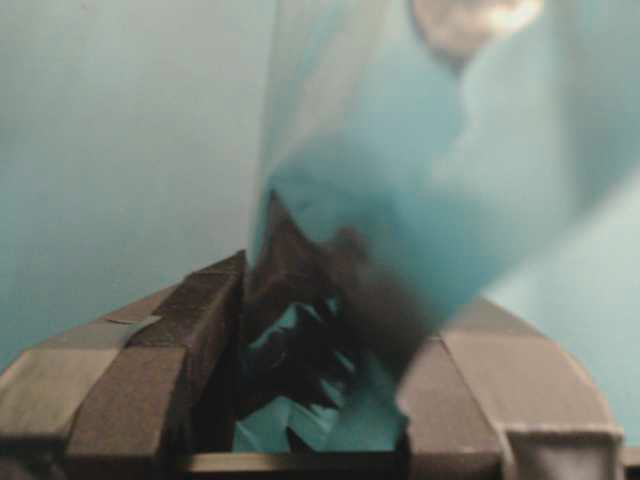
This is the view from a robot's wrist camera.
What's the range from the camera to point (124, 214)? approximately 18.7 cm
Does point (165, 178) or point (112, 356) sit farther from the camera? point (165, 178)
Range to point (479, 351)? approximately 7.4 cm
